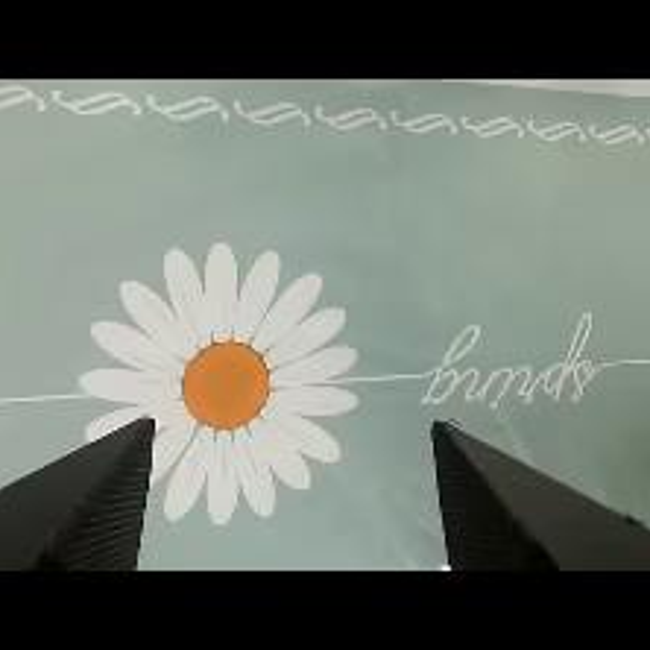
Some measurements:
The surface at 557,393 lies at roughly 35.6 cm from the camera.
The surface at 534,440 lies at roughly 35.4 cm from the camera.
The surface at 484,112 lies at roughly 32.3 cm from the camera.
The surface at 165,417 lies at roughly 28.8 cm from the camera.
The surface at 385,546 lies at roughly 33.1 cm from the camera.
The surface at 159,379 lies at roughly 28.6 cm from the camera.
